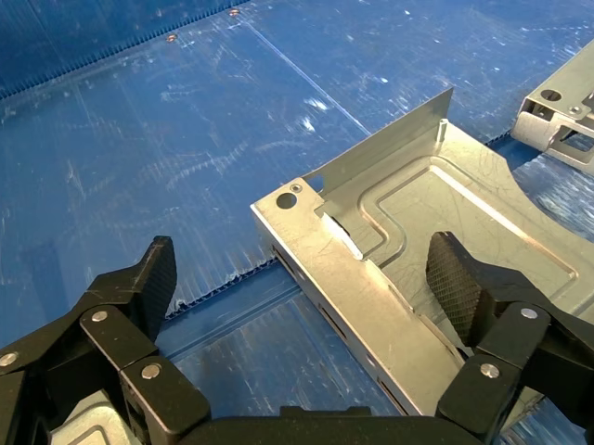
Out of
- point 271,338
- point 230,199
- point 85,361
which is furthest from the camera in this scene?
point 230,199

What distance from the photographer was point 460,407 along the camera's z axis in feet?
0.246

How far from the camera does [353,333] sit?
125 mm

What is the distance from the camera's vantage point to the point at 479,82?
23.1 centimetres

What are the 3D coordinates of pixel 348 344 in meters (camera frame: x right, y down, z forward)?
(0.018, 0.043, 0.143)

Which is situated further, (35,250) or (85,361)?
(35,250)

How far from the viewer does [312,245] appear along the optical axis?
14.5cm

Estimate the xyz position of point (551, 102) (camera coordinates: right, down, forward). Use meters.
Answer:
(0.112, -0.053, 0.182)

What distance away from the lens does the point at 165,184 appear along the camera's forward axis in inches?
8.03

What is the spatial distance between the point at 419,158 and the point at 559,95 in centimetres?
6.6

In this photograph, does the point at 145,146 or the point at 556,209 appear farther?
the point at 145,146

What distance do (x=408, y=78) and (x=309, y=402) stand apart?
0.614 ft

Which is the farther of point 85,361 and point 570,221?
point 570,221

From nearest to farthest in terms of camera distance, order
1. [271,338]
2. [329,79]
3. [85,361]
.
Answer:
1. [85,361]
2. [271,338]
3. [329,79]

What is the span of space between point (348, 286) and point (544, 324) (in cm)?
5.5

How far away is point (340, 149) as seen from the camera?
0.208m

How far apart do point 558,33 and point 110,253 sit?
28.7 centimetres

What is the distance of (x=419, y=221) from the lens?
0.574 feet

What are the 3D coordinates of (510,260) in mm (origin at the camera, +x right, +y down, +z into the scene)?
(82, 15, 159)

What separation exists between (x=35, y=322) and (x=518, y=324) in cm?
17.8

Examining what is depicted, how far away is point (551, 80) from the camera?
0.630 feet

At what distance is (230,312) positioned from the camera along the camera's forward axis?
160mm
